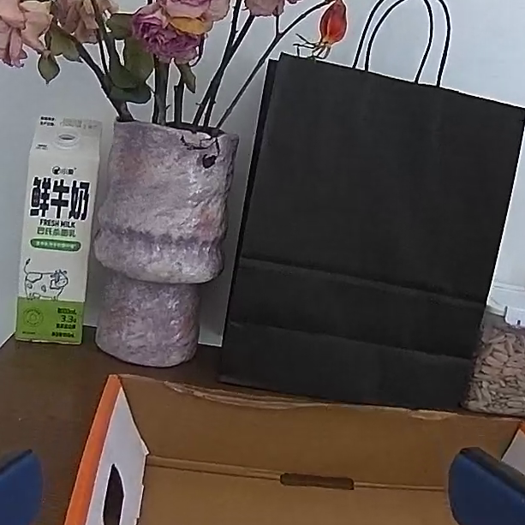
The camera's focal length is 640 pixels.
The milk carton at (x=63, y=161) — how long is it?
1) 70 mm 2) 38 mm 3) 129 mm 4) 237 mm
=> 4) 237 mm
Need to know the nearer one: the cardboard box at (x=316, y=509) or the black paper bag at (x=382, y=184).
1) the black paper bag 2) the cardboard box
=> 2) the cardboard box
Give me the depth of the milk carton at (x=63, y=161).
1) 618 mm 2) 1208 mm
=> 1) 618 mm
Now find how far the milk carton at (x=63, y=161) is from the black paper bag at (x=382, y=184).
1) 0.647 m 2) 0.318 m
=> 2) 0.318 m
